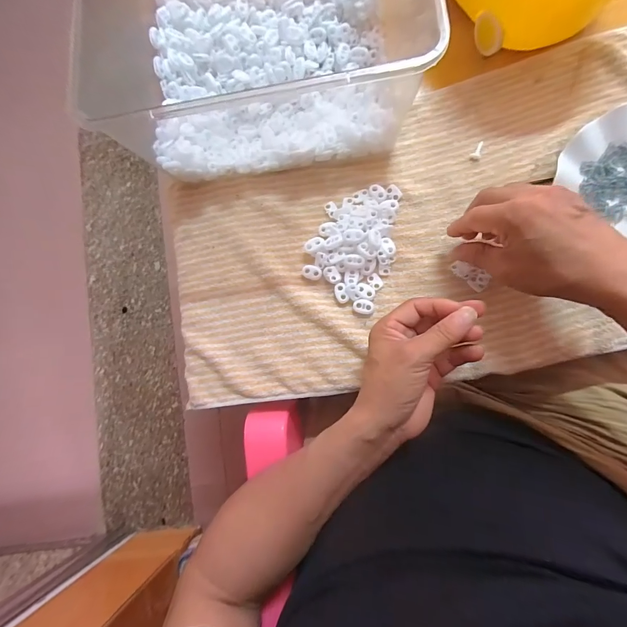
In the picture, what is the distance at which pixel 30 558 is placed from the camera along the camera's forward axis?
80.8 centimetres

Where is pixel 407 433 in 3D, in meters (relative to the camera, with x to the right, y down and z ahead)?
(0.079, 0.102, 0.291)

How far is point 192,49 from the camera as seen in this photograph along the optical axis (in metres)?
0.40

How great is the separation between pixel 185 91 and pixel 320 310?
0.30 m

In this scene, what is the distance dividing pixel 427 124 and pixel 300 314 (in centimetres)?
25.5

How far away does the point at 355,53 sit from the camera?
39.9 centimetres

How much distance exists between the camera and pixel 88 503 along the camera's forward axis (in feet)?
3.58

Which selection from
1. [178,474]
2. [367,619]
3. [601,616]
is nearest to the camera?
[601,616]

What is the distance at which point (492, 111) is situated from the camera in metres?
0.39

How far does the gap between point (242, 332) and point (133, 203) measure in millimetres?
862

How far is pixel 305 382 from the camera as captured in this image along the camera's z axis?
0.37 metres

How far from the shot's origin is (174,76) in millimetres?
401

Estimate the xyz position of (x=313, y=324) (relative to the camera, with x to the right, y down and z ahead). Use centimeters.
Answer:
(0.0, 1.2, 37.2)

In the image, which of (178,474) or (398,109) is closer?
(398,109)

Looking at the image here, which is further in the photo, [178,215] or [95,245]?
[95,245]

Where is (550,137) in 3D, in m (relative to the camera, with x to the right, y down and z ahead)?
(0.249, -0.184, 0.370)

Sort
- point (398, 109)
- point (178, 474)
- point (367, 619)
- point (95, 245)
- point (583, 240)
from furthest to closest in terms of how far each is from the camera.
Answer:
point (95, 245)
point (178, 474)
point (398, 109)
point (583, 240)
point (367, 619)

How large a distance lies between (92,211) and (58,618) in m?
0.97

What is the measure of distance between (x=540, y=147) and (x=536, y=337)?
20.4 cm

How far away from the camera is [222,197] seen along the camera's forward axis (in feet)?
1.35

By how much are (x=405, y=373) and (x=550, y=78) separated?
14.68 inches

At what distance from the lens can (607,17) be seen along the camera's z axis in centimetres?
64.6
